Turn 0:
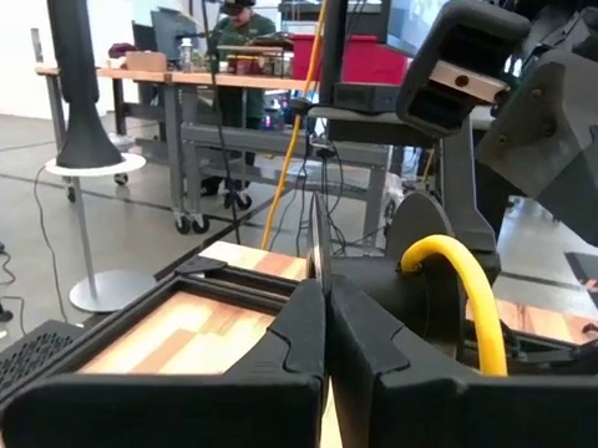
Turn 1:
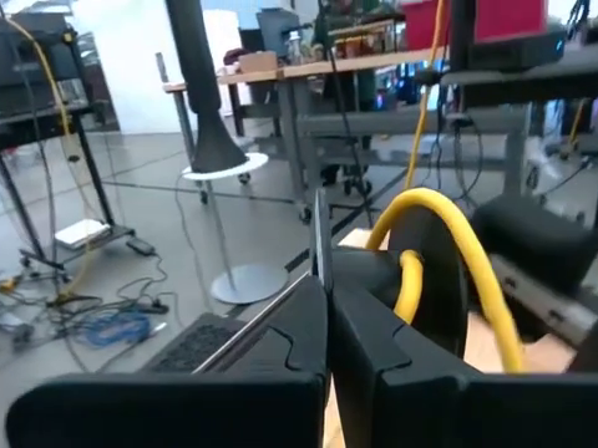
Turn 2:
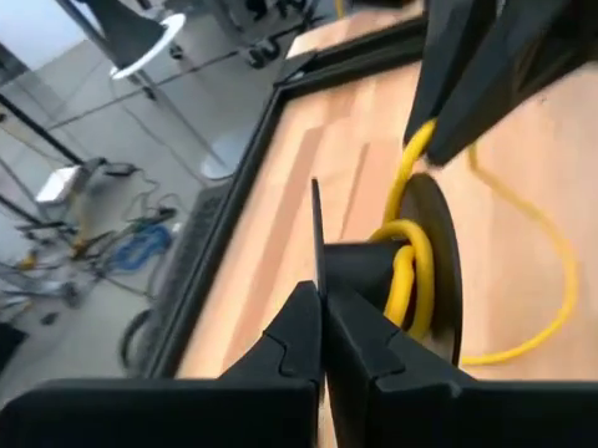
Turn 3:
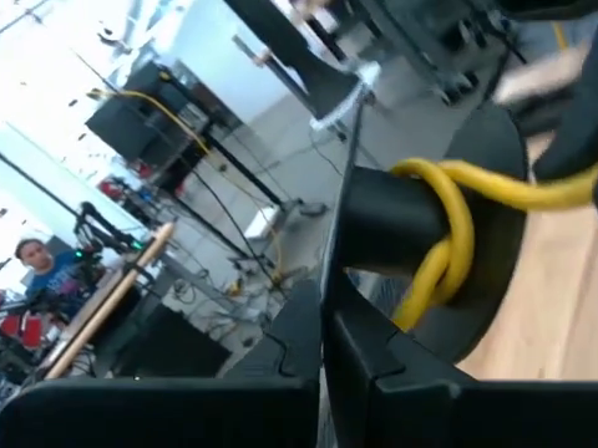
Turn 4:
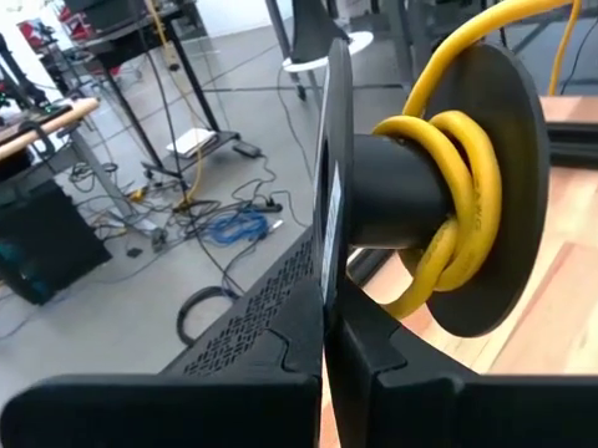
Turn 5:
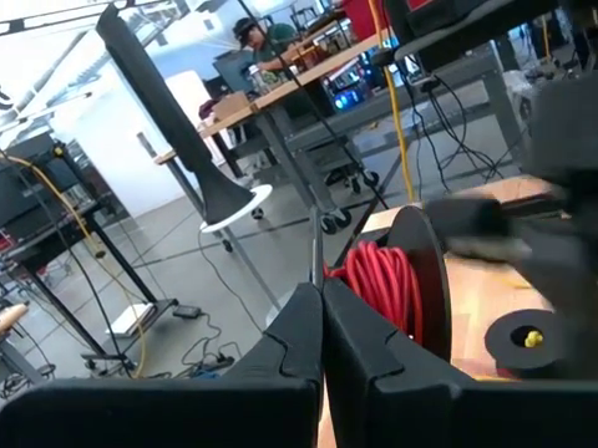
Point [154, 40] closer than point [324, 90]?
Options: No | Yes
No
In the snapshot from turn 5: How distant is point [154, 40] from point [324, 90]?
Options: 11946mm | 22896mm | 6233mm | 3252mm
3252mm
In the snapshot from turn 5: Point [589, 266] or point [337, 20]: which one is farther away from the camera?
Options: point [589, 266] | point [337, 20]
point [337, 20]
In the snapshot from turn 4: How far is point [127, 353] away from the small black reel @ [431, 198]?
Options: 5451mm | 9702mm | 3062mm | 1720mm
1720mm
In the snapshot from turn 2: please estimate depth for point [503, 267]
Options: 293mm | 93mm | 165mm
293mm
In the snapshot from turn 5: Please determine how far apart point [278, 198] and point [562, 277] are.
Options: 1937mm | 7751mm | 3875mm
3875mm
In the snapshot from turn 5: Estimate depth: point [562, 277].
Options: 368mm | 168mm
168mm
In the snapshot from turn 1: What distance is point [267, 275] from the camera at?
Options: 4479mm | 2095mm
2095mm
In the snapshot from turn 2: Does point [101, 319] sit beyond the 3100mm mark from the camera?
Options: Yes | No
No
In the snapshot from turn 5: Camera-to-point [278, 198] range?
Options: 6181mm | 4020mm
4020mm
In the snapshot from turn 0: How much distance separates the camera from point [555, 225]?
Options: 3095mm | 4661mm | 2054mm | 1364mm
3095mm
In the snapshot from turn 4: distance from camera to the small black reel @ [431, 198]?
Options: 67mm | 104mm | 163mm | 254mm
104mm
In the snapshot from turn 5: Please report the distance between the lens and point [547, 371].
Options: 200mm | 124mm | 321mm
321mm
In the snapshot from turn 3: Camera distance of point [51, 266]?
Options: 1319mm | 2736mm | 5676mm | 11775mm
2736mm
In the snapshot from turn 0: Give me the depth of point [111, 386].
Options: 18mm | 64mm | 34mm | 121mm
34mm
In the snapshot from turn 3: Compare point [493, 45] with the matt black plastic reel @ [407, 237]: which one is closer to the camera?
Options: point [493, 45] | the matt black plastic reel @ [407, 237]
the matt black plastic reel @ [407, 237]
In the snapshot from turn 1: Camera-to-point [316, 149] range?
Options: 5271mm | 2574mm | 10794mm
2574mm
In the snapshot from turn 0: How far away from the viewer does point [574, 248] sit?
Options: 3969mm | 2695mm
2695mm
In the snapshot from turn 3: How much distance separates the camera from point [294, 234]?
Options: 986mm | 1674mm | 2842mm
2842mm
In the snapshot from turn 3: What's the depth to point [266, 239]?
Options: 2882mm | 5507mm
2882mm
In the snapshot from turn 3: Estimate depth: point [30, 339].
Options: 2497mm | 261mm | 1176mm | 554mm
2497mm
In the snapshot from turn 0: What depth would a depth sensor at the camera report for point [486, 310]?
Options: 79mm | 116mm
79mm
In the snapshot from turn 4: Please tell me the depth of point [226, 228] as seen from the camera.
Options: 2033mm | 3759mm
2033mm
